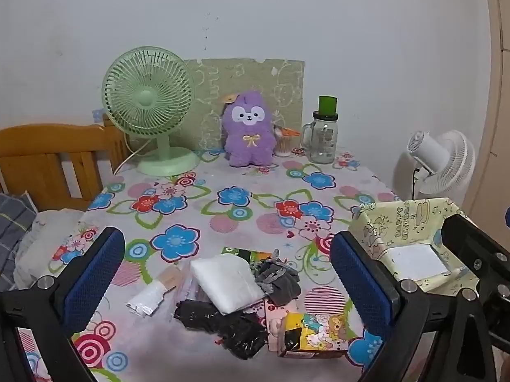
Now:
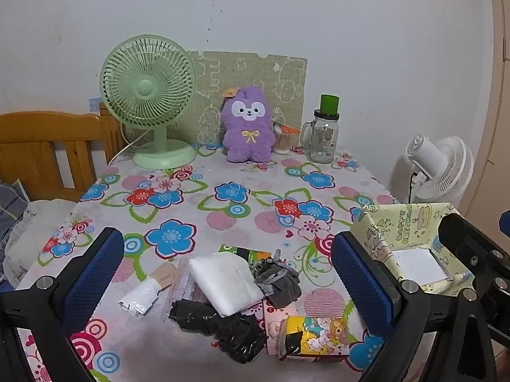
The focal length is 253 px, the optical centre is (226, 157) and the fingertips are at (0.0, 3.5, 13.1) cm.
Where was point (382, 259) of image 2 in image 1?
[378, 257]
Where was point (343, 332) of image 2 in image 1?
[342, 328]
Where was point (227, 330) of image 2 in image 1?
[228, 328]
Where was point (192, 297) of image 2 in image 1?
[196, 298]
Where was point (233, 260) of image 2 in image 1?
[233, 261]
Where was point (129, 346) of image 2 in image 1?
[137, 345]
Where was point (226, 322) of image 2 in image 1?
[227, 320]
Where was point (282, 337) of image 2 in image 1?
[282, 334]
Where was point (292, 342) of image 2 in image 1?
[291, 338]
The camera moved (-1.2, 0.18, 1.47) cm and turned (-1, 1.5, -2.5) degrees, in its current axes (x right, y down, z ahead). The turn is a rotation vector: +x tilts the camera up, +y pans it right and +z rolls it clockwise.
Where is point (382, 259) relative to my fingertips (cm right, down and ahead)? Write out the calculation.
Match in image 1: (378, 257)
Lens distortion: too large to triangulate
Estimated depth: about 22.6 cm
Right of the camera: about 17.4 cm
Down from the camera: about 11.4 cm
From the fingertips = (right, down, depth) - fingertips = (17.4, 11.4, 22.6) - (0.0, 3.5, 13.1) = (17.4, 7.9, 9.5) cm
Between the fingers? no
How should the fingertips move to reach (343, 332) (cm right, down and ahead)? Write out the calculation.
Match in image 1: (342, 328)
Lens distortion: too large to triangulate
Estimated depth: about 20.3 cm
Right of the camera: about 12.6 cm
Down from the camera: about 19.0 cm
From the fingertips = (right, down, depth) - fingertips = (12.6, 19.0, 20.3) - (0.0, 3.5, 13.1) = (12.6, 15.5, 7.2) cm
Between the fingers? no
